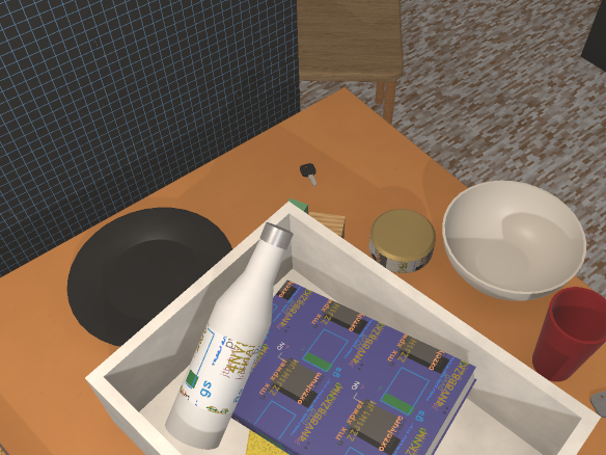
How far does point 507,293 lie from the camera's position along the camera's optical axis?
2.576ft

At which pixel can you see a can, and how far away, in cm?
(402, 240), 86.9 cm

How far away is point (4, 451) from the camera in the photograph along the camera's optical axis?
0.723m

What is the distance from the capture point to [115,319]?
0.838m

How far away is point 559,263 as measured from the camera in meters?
0.854

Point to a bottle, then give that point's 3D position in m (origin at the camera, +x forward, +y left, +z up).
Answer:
(228, 347), at (0.658, 0.072, -0.117)

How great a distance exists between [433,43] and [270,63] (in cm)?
156.6

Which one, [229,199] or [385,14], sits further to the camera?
[385,14]

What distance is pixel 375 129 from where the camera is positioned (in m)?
1.039

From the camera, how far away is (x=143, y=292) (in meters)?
0.866

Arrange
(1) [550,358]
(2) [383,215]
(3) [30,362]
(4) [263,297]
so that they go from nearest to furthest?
(4) [263,297], (1) [550,358], (3) [30,362], (2) [383,215]

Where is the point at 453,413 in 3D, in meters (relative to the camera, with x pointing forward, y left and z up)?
(0.678, -0.152, -0.187)

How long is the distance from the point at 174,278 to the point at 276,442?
283 millimetres

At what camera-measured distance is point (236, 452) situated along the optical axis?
0.741 meters

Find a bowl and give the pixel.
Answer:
(513,240)

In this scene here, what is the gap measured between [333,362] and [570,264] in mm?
334

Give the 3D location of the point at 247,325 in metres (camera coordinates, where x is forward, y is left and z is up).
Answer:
(0.658, 0.054, -0.096)

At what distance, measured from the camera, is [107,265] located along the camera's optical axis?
2.922 ft

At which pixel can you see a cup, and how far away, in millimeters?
(578, 322), 763 millimeters

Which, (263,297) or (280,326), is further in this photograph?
(280,326)

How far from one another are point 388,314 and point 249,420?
0.200 metres
